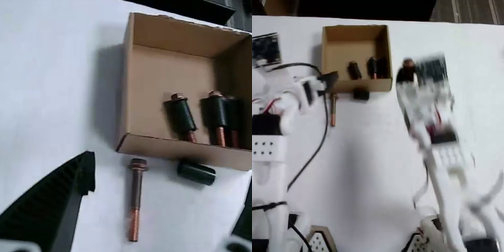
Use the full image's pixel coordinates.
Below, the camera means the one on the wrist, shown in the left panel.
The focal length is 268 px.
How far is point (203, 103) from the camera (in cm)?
31.9
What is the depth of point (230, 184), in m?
0.280
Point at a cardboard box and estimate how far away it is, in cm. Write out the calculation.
Position in the image: (156, 71)
Endpoints: (198, 163), (208, 26)
Size in pixels = sqrt((208 - 198)**2 + (163 - 26)**2) = 137 px
True size ~ 15.9 cm
Distance = focal length * true size / size in pixels = 268 * 15.9 / 137 = 31.1 cm
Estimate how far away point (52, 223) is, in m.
0.088
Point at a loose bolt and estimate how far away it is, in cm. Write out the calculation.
Position in the image: (136, 199)
Endpoints: (136, 241), (138, 158)
Size in pixels = sqrt((138 - 136)**2 + (241 - 158)**2) = 83 px
True size ~ 7.2 cm
Distance = focal length * true size / size in pixels = 268 * 7.2 / 83 = 23.2 cm
